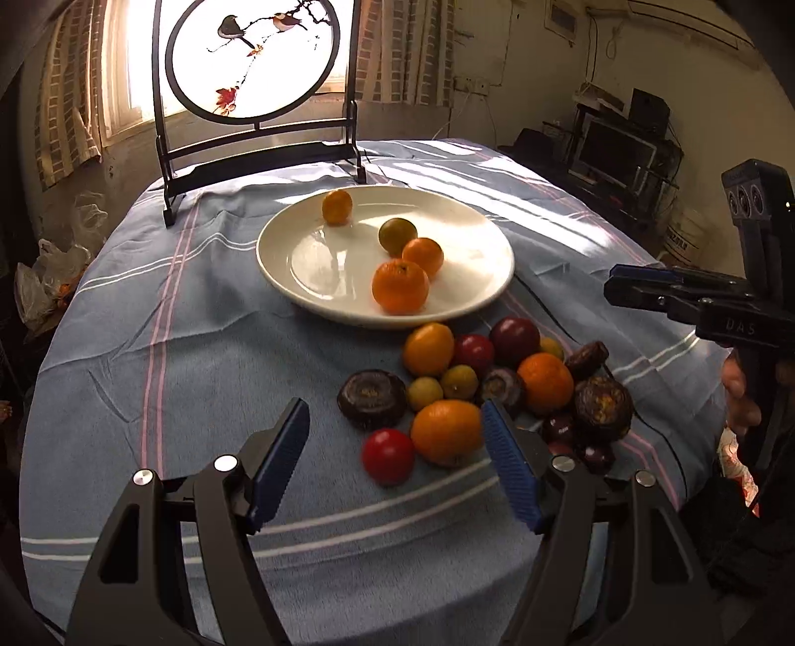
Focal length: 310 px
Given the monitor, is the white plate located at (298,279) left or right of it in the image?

left

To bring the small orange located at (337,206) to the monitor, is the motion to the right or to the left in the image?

right

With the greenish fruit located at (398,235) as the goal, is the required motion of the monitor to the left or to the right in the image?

left

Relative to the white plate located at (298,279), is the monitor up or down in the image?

up

